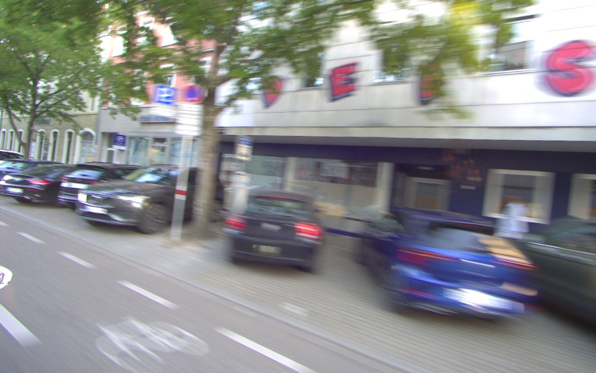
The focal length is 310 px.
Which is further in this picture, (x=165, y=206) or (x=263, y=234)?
(x=165, y=206)

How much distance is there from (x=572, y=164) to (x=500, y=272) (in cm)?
588

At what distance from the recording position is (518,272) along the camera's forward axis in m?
3.92

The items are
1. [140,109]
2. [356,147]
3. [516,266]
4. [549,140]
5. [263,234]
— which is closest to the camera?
[516,266]

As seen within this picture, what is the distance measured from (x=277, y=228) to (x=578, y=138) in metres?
6.48

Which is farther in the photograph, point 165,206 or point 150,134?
point 150,134

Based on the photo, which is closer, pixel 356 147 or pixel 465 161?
pixel 465 161

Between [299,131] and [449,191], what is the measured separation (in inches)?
193

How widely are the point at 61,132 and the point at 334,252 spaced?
2450cm

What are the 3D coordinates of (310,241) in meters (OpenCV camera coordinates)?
(0.19, 0.75, 5.22)

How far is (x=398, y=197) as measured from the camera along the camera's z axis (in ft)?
35.7

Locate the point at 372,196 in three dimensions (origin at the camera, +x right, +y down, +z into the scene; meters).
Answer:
(2.43, 0.06, 10.25)

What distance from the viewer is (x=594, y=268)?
4.10 meters

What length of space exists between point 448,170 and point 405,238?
693cm

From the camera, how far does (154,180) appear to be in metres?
9.73

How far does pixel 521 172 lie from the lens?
819 centimetres

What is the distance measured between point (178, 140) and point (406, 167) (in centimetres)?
1149

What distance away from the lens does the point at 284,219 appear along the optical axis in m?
5.25

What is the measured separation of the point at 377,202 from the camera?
10219 millimetres

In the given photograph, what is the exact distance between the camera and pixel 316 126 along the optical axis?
9.65m

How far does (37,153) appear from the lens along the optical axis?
988 inches

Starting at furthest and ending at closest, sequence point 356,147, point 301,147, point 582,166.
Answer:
point 301,147, point 356,147, point 582,166

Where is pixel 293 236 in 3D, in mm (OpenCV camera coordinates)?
(-94, 673, 5162)
